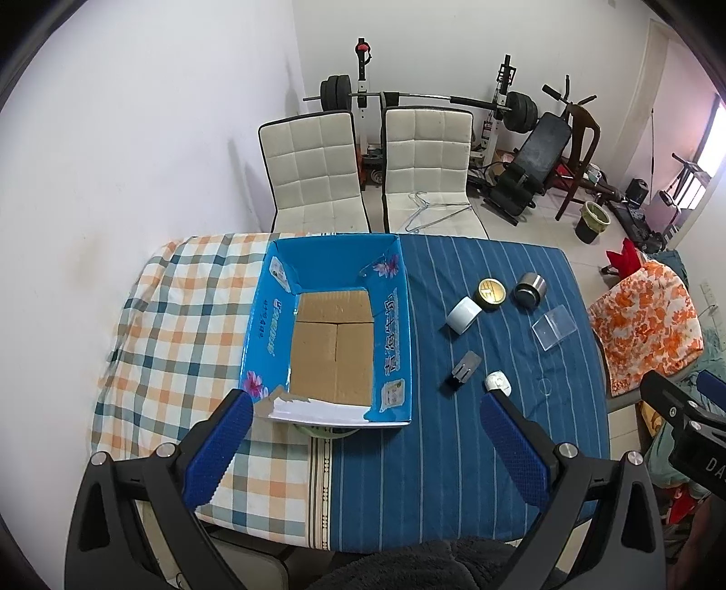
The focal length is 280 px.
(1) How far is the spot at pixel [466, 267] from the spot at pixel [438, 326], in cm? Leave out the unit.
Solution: 17
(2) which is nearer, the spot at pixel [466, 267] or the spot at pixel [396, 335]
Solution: spot at pixel [396, 335]
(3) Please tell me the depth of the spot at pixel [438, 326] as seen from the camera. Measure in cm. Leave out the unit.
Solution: 54
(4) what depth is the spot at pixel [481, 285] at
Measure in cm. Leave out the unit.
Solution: 55
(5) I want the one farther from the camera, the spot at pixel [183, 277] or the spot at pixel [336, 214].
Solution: spot at pixel [336, 214]
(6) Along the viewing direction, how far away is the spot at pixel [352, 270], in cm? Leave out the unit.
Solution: 56
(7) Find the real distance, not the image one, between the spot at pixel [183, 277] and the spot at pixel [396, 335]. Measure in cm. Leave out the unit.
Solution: 56
